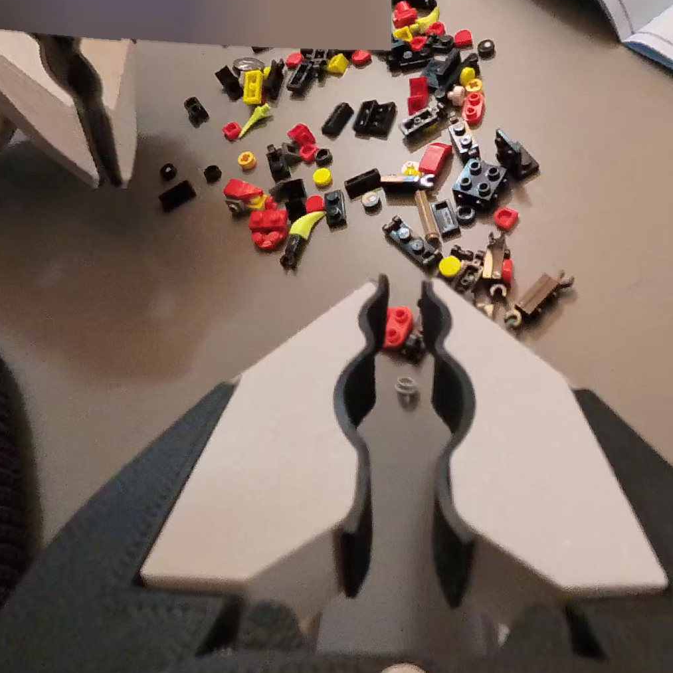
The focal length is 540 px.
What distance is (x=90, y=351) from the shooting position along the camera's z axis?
0.244 meters

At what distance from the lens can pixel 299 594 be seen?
0.070 metres

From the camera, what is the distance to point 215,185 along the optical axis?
261 mm

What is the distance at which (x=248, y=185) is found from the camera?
0.792ft

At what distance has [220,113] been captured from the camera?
281mm

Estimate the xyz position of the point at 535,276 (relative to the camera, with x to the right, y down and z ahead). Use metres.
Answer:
(0.074, -0.022, 0.187)

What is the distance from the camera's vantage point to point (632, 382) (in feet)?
0.528

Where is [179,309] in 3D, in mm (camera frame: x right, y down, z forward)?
(-64, -12, 238)

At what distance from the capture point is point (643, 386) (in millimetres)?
159

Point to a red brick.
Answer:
[398, 324]

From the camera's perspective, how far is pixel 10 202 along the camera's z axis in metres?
0.306

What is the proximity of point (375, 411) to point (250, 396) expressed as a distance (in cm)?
9.9
